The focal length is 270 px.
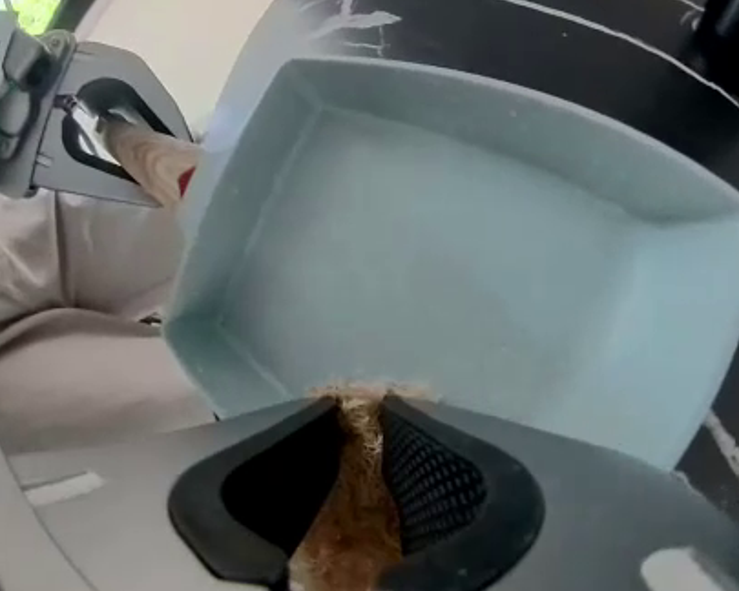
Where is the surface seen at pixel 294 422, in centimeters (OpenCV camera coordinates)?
(-2.5, 4.4, 9.0)

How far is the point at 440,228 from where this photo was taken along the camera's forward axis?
110 mm

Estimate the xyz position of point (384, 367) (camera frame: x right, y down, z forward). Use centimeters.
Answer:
(0.6, 3.1, 11.8)

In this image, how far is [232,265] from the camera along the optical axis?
14.1cm

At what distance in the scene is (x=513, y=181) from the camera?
99 mm

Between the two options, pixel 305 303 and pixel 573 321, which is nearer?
pixel 573 321

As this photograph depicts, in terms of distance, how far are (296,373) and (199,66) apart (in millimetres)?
1185

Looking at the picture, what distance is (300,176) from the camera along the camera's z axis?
0.13m

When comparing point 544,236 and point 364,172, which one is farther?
point 364,172

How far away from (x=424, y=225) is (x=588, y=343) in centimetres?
8.0

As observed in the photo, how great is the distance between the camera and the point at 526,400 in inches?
3.86

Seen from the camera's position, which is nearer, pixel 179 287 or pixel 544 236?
pixel 544 236

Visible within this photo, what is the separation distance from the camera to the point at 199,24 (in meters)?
0.53

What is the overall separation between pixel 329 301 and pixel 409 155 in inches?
3.03

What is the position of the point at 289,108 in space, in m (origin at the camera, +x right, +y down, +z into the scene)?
(-0.041, -0.095, 0.118)

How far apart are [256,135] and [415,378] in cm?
13.3

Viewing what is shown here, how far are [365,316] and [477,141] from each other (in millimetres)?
90

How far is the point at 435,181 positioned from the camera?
0.365 feet

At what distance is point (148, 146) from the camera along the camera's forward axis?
126mm

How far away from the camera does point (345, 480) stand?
0.352 feet

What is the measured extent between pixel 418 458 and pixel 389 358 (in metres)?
0.04
